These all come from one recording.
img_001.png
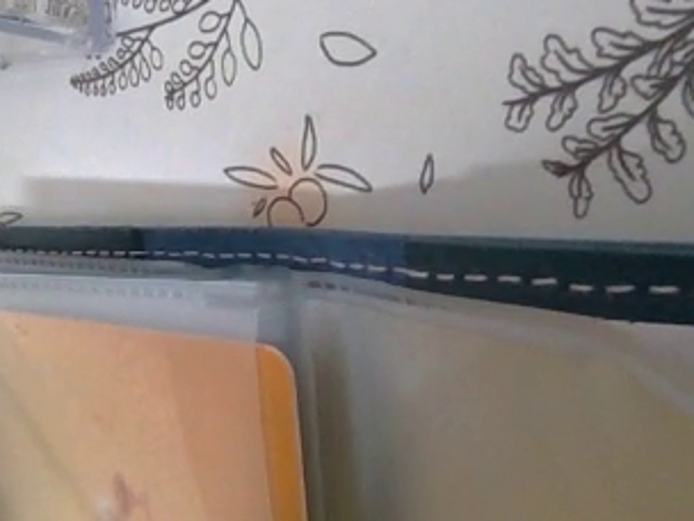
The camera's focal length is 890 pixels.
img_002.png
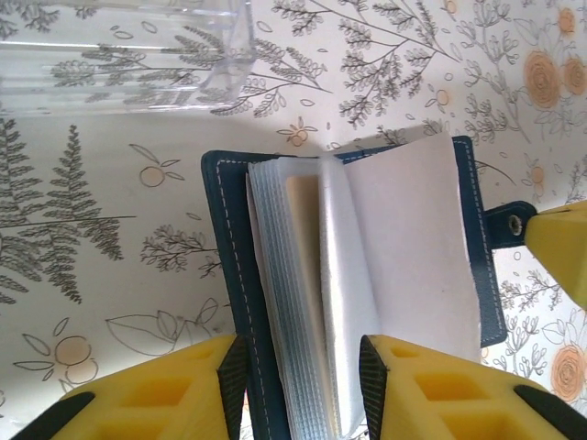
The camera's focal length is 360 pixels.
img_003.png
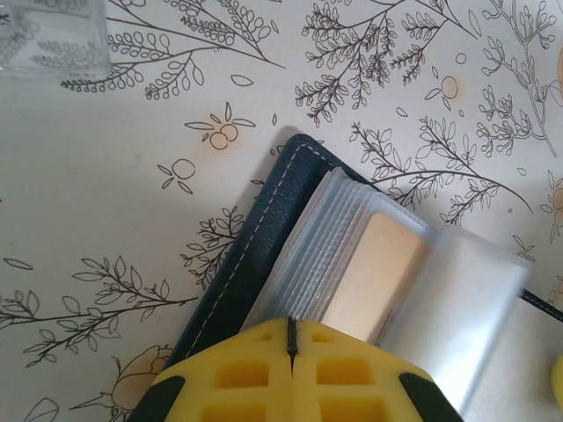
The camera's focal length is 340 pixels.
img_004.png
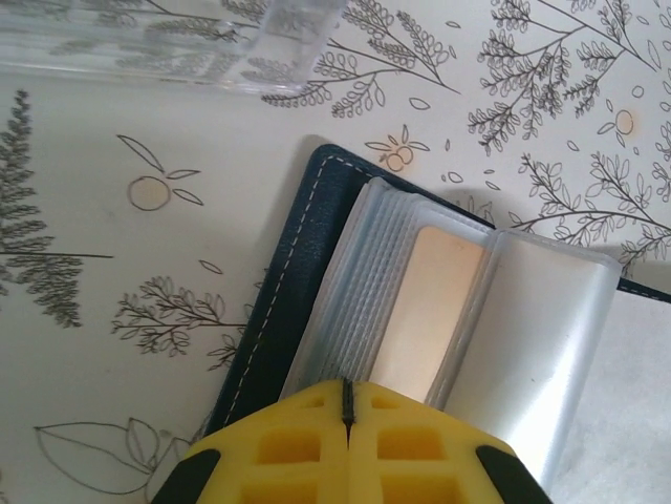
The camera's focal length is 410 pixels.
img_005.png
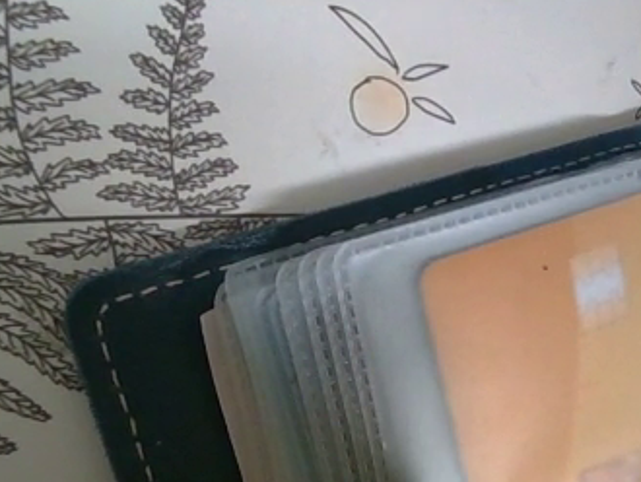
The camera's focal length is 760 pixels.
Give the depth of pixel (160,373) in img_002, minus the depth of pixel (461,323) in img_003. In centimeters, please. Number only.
-3.7

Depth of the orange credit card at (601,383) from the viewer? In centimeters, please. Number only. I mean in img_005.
10.0

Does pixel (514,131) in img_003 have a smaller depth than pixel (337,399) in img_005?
no

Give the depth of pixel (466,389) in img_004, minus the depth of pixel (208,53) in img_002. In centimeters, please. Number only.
-4.7

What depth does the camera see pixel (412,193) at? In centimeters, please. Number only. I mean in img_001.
8.5

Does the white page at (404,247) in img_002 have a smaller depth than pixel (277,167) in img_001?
no

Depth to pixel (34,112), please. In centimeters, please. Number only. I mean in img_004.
8.4

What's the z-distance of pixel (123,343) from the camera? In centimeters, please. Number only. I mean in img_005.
8.8

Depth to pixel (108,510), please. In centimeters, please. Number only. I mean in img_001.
11.2

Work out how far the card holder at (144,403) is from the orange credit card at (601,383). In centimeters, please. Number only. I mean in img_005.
6.0

